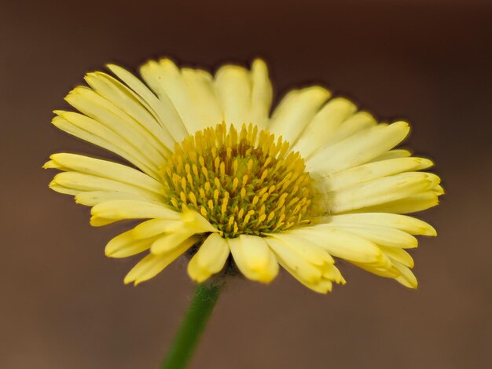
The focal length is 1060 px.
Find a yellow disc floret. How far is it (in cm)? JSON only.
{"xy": [238, 180], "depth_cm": 11.1}
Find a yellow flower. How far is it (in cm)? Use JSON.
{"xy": [242, 175], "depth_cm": 11.2}
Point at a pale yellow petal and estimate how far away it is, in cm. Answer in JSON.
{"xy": [379, 191], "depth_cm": 11.2}
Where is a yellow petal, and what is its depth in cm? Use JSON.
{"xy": [156, 263], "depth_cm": 9.5}
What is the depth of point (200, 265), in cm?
9.2
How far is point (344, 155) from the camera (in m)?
0.121
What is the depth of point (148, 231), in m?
0.095
